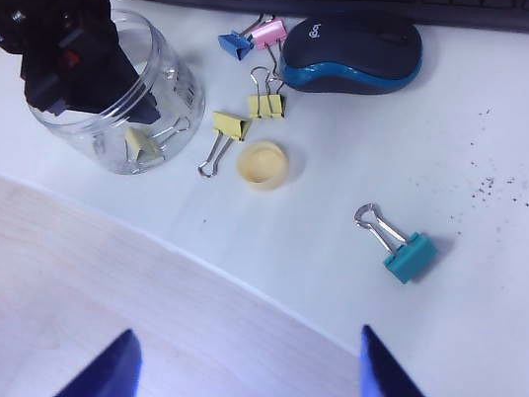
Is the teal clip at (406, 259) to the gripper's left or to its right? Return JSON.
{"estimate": "right"}

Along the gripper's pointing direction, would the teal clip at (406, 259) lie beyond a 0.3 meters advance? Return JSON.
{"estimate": false}

